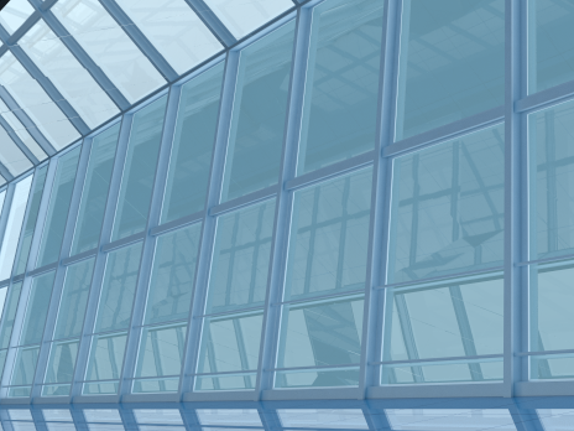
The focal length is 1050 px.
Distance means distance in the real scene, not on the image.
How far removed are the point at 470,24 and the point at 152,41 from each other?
127 ft

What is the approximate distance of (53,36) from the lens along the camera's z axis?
10.7 m

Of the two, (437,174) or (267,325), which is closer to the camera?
(267,325)

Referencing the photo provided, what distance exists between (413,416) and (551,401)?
949 millimetres

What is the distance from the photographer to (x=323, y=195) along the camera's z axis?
41468mm

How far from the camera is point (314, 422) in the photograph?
8678mm

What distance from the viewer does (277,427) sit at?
8.65m

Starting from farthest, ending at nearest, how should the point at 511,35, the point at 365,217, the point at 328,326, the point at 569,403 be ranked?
the point at 365,217 → the point at 328,326 → the point at 511,35 → the point at 569,403

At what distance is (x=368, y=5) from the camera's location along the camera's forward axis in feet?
154

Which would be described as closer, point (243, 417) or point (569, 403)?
point (569, 403)

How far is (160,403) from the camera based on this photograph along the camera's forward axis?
14182 millimetres

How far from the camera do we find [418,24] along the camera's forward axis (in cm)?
4790

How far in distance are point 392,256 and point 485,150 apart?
793cm

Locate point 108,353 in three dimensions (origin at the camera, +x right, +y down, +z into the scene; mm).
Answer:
(-5663, 4142, 35246)

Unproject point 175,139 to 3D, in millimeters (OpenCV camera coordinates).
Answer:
(-4134, -2756, 39533)

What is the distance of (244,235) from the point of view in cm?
3837

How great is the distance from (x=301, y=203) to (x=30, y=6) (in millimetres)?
31585

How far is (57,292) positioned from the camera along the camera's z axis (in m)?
19.5

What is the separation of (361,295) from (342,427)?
33.5 metres

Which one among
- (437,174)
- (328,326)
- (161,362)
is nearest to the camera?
(161,362)

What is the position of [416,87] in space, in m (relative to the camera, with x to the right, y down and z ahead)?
(5.68, -5.53, 46.64)

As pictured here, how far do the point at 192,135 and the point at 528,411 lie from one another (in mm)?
32811

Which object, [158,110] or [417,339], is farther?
[417,339]
